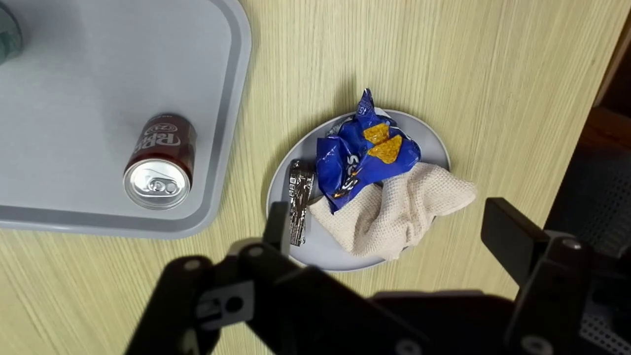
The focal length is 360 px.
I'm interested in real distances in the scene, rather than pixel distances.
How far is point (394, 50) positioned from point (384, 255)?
10.52 inches

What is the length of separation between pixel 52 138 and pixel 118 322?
29.5 cm

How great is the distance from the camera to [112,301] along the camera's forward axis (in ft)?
1.652

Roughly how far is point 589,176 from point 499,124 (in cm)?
50.8

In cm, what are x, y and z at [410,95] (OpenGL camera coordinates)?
(11.5, 9.8, -45.3)

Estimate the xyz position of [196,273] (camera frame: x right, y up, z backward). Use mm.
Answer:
(-34, -28, -101)

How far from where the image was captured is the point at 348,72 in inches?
16.48

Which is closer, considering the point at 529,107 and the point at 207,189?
the point at 207,189

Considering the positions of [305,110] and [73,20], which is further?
[305,110]

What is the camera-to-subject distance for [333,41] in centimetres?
39.7

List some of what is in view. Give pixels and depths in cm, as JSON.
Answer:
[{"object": "crumpled beige cloth", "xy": [394, 217], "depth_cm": 45.8}, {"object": "blue chip bag", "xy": [367, 158], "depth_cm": 40.2}, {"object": "grey round plate", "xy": [320, 254], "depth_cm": 54.0}, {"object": "grey tray", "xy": [74, 123], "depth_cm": 37.2}, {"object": "shiny dark-brown wrapper", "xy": [298, 206], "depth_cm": 46.1}]

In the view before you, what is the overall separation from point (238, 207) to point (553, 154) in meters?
0.489

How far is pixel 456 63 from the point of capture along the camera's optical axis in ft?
1.464

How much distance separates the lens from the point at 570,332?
7.2cm

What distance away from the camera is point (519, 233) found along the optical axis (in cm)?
12.9

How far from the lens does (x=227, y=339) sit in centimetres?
60.2

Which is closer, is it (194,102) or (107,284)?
(194,102)

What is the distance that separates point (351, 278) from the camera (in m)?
0.596
